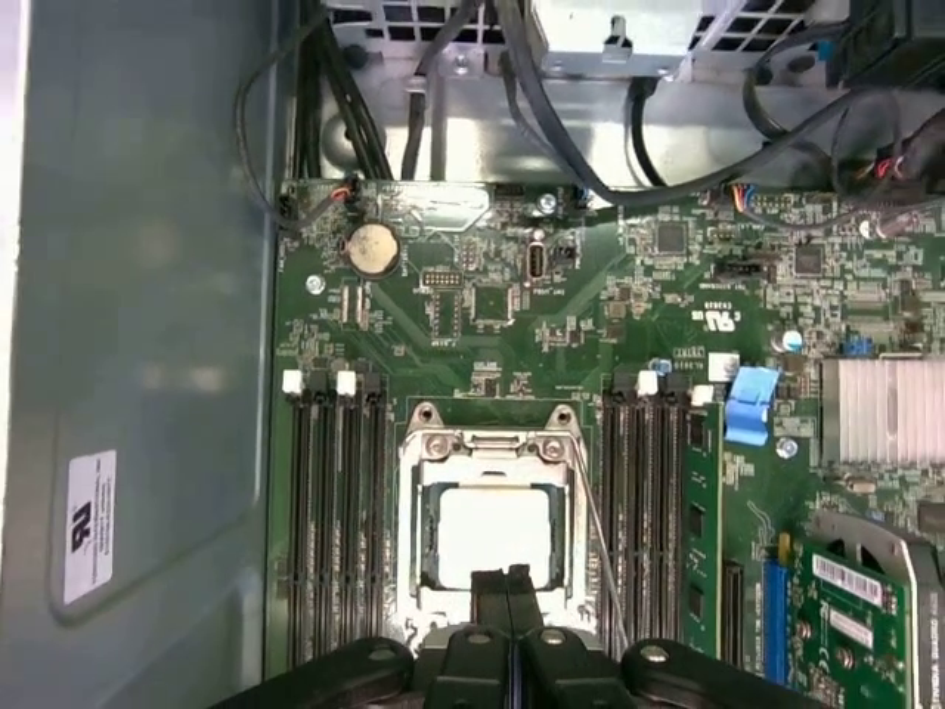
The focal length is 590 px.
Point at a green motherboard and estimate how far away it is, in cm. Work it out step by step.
Location: (454, 310)
Opposite edges: (272, 429), (934, 456)
Size in pixels = sqrt((934 - 272)^2 + (456 - 429)^2) = 663 px
Actual size ≈ 26.5 cm
Distance from the camera = focal length * actual size / size in pixels = 590 * 26.5 / 663 = 23.6 cm
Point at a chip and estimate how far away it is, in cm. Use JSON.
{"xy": [671, 235], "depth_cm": 24.2}
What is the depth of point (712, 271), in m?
0.242
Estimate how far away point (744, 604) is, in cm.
23.3
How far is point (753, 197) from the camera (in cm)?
24.4
